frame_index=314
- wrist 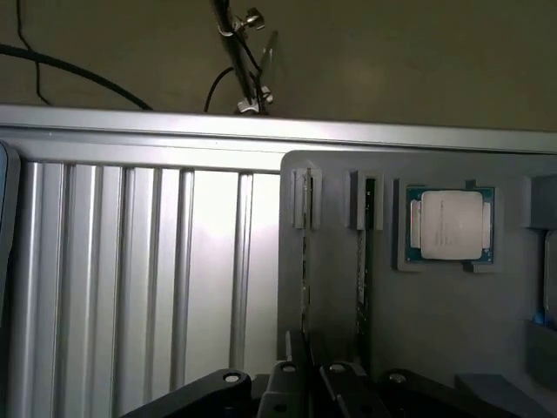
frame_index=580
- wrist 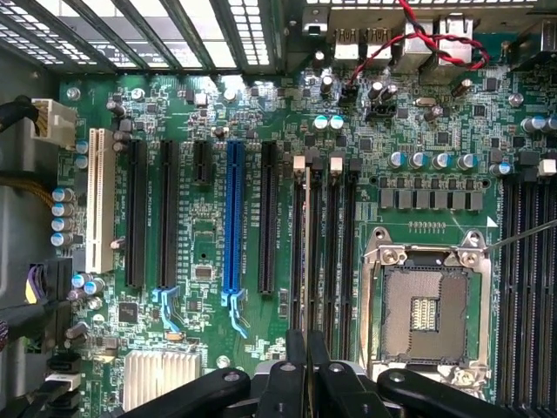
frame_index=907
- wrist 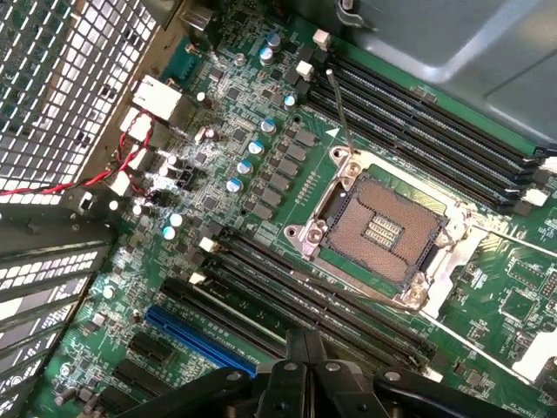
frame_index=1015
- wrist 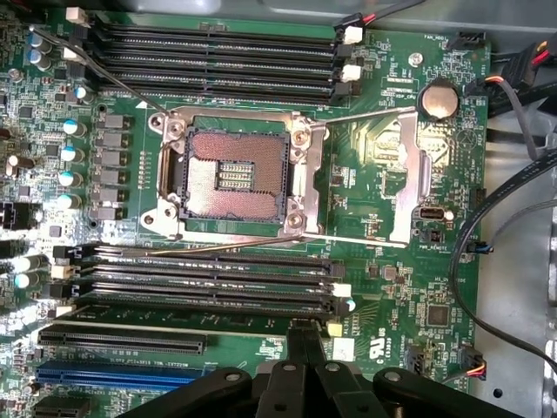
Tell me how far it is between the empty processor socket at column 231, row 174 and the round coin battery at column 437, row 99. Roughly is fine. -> About 124 mm.
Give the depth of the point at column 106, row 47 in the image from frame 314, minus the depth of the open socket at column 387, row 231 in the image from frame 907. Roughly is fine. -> 882 mm.
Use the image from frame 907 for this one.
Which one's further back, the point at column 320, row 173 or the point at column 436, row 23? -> The point at column 320, row 173.
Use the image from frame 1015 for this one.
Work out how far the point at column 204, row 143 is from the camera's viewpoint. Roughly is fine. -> About 194 mm.
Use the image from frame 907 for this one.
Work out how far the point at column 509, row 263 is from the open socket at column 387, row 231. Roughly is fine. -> About 75 mm.
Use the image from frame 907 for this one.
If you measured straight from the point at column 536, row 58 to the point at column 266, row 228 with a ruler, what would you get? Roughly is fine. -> About 157 mm.
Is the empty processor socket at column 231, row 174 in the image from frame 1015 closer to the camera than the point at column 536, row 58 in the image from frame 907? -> No.
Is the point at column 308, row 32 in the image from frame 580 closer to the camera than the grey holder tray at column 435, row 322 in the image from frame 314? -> Yes.
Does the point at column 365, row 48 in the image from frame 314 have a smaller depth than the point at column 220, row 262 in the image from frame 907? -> No.
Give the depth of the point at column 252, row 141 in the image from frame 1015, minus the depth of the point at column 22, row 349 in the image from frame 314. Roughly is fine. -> -35 mm.
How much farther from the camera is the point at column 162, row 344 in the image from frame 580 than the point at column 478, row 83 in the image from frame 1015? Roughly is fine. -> 30 mm.
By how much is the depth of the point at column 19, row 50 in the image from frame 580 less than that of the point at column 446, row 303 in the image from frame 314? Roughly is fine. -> 34 mm.
